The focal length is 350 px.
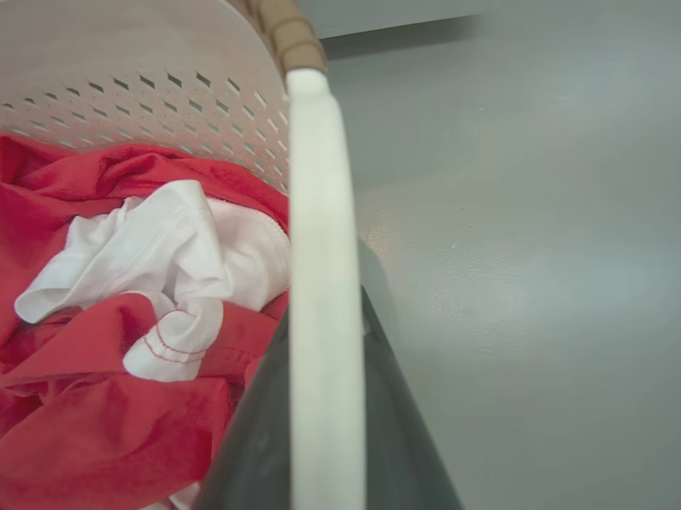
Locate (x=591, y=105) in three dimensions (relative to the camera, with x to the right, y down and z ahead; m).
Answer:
(0.137, -0.082, 0.191)

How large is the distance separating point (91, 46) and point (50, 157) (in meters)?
0.08

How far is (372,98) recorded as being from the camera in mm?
225

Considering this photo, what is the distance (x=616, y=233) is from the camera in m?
0.18

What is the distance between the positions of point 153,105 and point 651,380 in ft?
0.91

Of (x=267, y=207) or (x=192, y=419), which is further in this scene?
(x=267, y=207)

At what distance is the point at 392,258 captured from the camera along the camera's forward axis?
0.662ft

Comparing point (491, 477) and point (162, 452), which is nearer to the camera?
point (162, 452)

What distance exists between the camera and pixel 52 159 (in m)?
0.19

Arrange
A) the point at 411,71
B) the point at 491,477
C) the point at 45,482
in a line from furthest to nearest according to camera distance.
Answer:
the point at 411,71 → the point at 491,477 → the point at 45,482

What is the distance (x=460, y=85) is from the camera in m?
0.21

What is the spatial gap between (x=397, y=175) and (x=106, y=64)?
14.9 centimetres

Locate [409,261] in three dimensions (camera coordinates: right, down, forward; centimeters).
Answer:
(3.9, 0.3, 19.9)

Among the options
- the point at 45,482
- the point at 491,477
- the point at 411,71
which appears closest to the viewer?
the point at 45,482

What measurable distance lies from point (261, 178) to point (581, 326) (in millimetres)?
186

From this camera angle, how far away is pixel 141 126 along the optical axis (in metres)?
0.18

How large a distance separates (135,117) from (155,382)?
0.13 m

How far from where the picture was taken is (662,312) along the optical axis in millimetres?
164

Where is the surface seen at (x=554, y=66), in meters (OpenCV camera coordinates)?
(0.121, -0.107, 0.200)

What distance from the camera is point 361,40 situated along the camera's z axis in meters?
0.23

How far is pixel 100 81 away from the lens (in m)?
0.16

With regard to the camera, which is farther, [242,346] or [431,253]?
[431,253]
